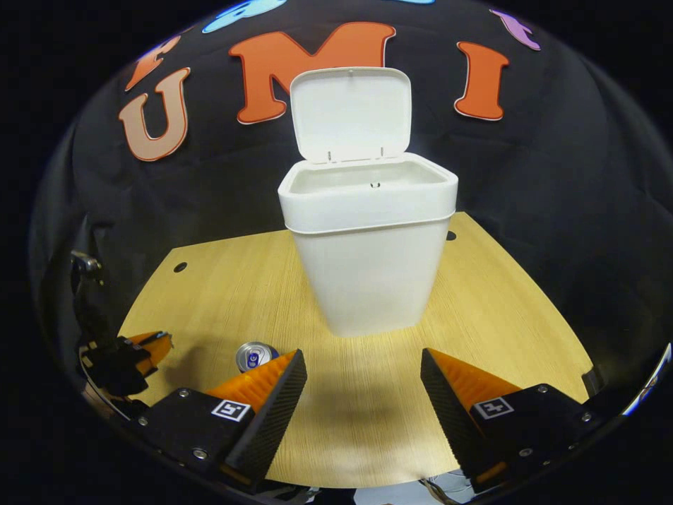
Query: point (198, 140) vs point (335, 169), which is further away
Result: point (198, 140)
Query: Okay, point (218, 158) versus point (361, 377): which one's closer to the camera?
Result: point (361, 377)
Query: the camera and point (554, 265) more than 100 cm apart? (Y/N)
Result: N
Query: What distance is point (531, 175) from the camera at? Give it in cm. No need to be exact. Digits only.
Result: 46
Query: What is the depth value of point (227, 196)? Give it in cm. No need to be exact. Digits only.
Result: 58
